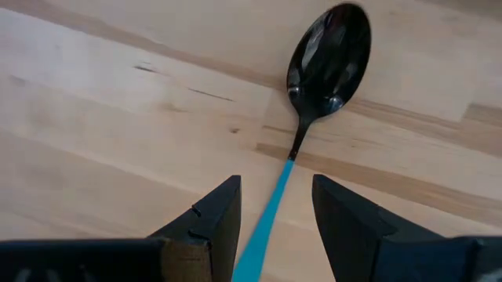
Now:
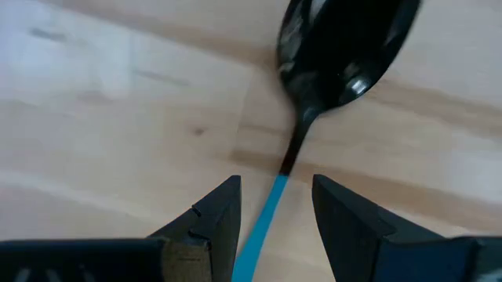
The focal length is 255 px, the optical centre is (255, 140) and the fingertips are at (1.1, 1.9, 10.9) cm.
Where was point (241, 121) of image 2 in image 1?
[263, 124]
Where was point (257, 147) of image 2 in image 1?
[272, 142]
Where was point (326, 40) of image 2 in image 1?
[317, 73]
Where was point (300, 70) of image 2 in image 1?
[301, 91]
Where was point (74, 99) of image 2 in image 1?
[154, 108]
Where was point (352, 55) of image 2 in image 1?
[334, 82]
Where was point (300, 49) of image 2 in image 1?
[301, 79]
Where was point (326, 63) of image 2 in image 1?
[318, 87]
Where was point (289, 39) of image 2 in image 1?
[294, 72]
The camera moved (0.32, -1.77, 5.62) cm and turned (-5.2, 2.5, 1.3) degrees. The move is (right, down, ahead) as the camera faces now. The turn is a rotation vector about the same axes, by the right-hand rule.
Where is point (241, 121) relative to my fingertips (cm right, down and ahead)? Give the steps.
In image 1: (263, 124)
Lens distortion: small
With the camera's turn undone = (263, 124) rotated by (5.2, -2.5, -1.3) degrees = (251, 101)
Disparity in y = 101 − 121 = -20 px
Pixels from centre = 101 − 140 = -39 px
Depth = (focal length × move down − pixels from centre × move ahead) ÷ disparity = (255 × (-1.77) − (-39) × 5.62) ÷ (-20) = (-451.35 − (-219.18)) ÷ (-20) = -232.17 ÷ (-20) = 11.6 cm
Right of the camera = (x − centre x) × depth ÷ focal length = (241 − 255) × 11.6 ÷ 255 = -0.6 cm
Down from the camera = (y − centre y) × depth ÷ focal length = (121 − 140) × 11.6 ÷ 255 = -0.9 cm
Offset = (right, down, depth) − fingertips = (-0.6, -0.9, 11.6) − (1.1, 1.9, 10.9) = (-1.7, -2.8, 0.7) cm
If I closed now, would that point be between the fingertips? no
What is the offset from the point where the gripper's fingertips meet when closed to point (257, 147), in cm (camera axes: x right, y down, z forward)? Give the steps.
In image 1: (272, 142)
Lens distortion: small
With the camera's turn undone = (272, 142) rotated by (5.2, -2.5, -1.3) degrees = (261, 119)
Disparity in y = 119 − 147 = -28 px
Pixels from centre = 119 − 140 = -21 px
Depth = (focal length × move down − pixels from centre × move ahead) ÷ disparity = (255 × (-1.77) − (-21) × 5.62) ÷ (-28) = (-451.35 − (-118.02)) ÷ (-28) = -333.33 ÷ (-28) = 11.9 cm
Right of the camera = (x − centre x) × depth ÷ focal length = (257 − 255) × 11.9 ÷ 255 = 0.1 cm
Down from the camera = (y − centre y) × depth ÷ focal length = (147 − 140) × 11.9 ÷ 255 = 0.3 cm
Offset = (right, down, depth) − fingertips = (0.1, 0.3, 11.9) − (1.1, 1.9, 10.9) = (-1.0, -1.6, 1.0) cm
If I closed now, would that point be between the fingertips? maybe
